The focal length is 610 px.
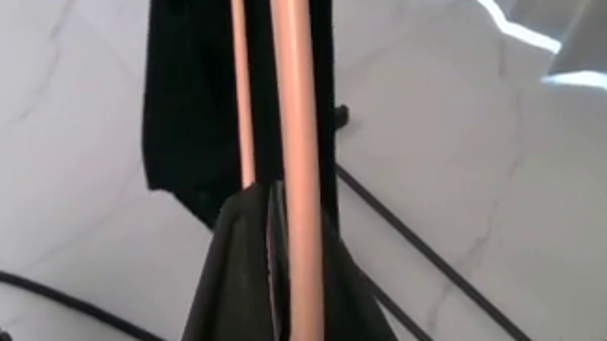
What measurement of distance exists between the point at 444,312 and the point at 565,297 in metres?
0.246

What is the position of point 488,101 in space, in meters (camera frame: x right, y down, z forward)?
(0.429, -0.159, 1.511)

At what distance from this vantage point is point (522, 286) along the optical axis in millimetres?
1259

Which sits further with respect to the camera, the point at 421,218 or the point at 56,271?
the point at 421,218

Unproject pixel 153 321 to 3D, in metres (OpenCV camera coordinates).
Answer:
(-0.287, 0.289, 1.120)

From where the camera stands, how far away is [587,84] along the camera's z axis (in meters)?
1.536

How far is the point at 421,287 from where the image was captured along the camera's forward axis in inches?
48.65

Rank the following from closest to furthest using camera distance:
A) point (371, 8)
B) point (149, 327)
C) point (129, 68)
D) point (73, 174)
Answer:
point (149, 327)
point (73, 174)
point (129, 68)
point (371, 8)

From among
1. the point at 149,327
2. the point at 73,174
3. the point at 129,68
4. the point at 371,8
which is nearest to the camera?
the point at 149,327

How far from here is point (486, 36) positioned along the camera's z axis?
162.3 cm

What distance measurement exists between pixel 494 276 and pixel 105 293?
78.1 centimetres

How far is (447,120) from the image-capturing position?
147.6 cm

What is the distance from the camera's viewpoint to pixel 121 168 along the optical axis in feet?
4.285

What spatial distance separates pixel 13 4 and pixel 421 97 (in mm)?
1071

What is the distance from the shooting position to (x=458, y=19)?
164.7 centimetres

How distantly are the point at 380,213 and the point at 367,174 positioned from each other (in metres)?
0.103

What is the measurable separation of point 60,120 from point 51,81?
0.124 meters

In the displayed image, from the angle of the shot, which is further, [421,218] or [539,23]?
[539,23]

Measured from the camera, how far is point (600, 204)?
1380mm

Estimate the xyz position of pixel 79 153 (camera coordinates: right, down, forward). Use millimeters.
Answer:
(-503, -40, 1312)

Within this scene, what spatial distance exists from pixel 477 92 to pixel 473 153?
0.592 ft

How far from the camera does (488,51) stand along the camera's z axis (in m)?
1.597

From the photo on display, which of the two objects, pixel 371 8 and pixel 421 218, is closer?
pixel 421 218
